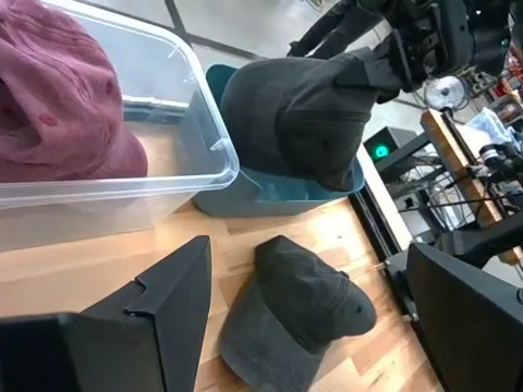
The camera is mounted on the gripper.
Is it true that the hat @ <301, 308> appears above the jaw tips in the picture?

No

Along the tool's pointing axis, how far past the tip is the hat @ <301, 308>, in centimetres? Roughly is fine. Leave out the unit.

27

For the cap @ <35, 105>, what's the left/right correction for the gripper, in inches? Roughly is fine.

left by 6

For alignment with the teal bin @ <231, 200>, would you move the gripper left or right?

left

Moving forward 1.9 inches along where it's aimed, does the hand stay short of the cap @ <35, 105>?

Yes

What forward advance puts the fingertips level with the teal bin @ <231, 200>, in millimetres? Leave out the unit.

323

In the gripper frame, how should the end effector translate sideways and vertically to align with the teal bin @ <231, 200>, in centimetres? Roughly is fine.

left by 10; down by 10

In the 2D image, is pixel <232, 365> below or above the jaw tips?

Below

